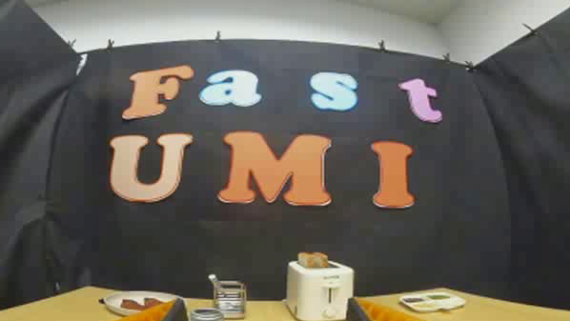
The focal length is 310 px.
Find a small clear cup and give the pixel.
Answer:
(231,299)

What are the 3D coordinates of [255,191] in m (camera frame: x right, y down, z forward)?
(-0.077, 0.095, 0.821)

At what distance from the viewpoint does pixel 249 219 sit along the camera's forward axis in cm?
79.6

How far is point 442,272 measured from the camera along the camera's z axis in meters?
0.772

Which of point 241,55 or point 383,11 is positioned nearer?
point 241,55

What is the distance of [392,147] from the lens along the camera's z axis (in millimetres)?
882

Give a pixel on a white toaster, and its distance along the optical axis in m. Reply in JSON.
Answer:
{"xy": [319, 290], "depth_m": 0.534}

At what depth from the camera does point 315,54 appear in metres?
0.976

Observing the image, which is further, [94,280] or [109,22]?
[109,22]

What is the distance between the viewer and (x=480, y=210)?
83.5 centimetres

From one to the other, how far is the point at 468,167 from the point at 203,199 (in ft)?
2.681

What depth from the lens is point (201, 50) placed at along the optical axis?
0.956m

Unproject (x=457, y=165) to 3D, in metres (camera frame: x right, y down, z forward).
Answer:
(0.544, 0.002, 0.882)

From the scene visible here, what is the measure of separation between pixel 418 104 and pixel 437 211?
15.72 inches

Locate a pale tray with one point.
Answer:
(432, 302)

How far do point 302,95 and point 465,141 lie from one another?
0.560m

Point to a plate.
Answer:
[139,298]

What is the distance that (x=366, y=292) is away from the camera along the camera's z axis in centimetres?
74.2

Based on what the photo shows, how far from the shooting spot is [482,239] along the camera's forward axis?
0.807 m

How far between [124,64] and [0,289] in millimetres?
909

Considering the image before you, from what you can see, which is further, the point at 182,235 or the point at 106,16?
the point at 106,16
